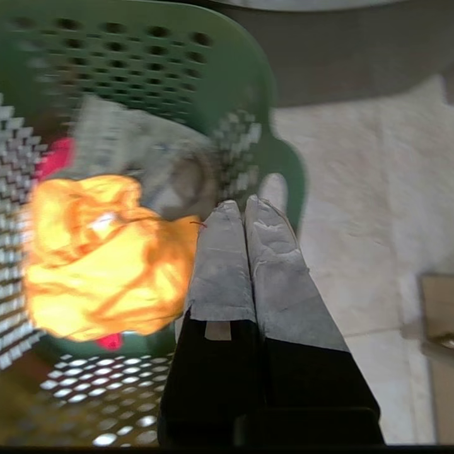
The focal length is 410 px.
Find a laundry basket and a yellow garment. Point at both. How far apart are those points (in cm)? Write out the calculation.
Laundry basket: at (12, 386), depth ≈ 45.2 cm
Yellow garment: at (110, 254), depth ≈ 44.2 cm
Gap in the image plane ≈ 18.6 cm
Depth gap = 45.2 - 44.2 = 1.0 cm
Total distance = √(gap in the image plane² + depth gap²) = √(18.6² + 1.0²) = 18.6 cm
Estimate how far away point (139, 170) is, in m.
0.50
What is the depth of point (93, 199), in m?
0.46
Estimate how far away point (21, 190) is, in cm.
48.6
